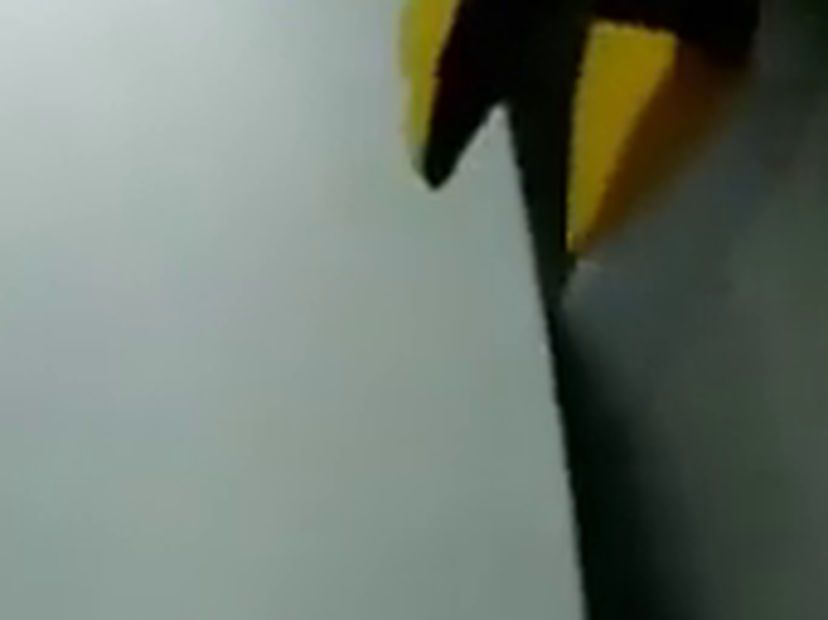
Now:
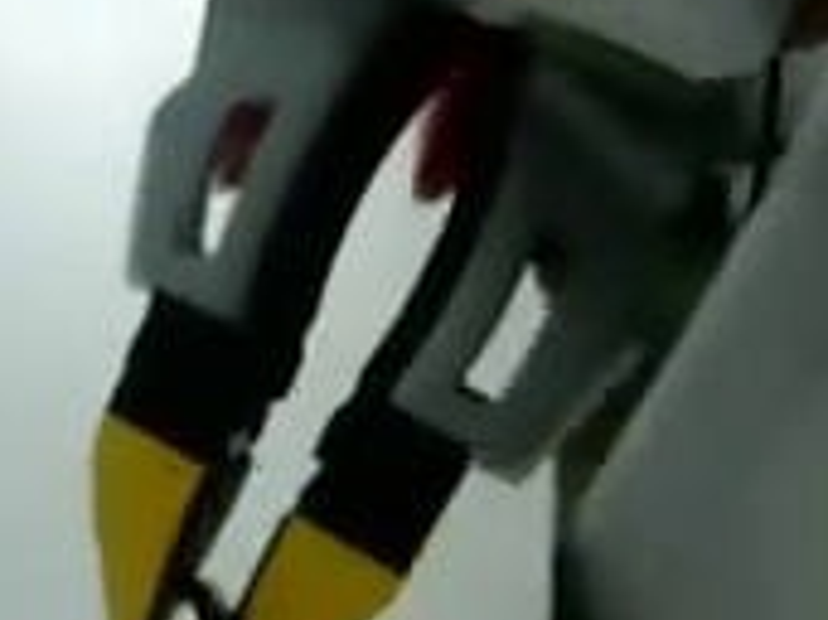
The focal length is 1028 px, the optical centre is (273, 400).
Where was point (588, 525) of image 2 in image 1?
[576, 319]
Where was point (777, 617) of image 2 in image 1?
[774, 388]
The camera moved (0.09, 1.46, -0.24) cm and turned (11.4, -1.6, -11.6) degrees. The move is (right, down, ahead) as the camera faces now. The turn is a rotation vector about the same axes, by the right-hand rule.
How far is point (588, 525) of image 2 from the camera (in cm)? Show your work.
Match in image 1: (576, 319)
Lens distortion: too large to triangulate
Depth ~ 33.1 cm
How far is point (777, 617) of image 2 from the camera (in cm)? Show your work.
Match in image 1: (774, 388)
Lens distortion: too large to triangulate
Depth ~ 21.8 cm
